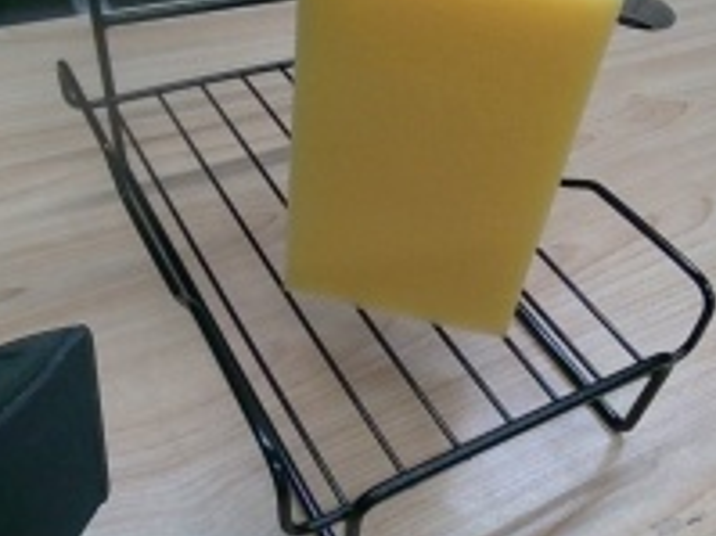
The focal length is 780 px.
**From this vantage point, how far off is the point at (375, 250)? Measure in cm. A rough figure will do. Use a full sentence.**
Measured from the camera, the point at (375, 250) is 22 centimetres away.

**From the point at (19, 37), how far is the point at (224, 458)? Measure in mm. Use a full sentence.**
The distance of the point at (19, 37) from the point at (224, 458) is about 257 millimetres.

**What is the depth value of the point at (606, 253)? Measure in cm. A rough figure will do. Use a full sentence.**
The distance from the camera to the point at (606, 253) is 32 centimetres.

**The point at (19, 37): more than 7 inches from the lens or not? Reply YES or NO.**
YES

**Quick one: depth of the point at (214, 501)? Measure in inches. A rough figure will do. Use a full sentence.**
Looking through the camera, the point at (214, 501) is about 9 inches away.

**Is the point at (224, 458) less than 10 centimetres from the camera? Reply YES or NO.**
NO

